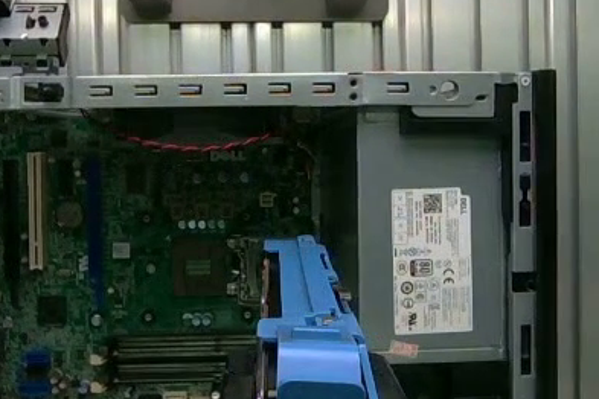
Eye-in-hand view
Taking its longest dimension, the white sticker measures about 7.7 cm.
distance from the blue carrier located at (310, 357) to the motherboard located at (166, 259) is roughly 34.6 cm
The real-world width of the white sticker is close to 4.3 cm.
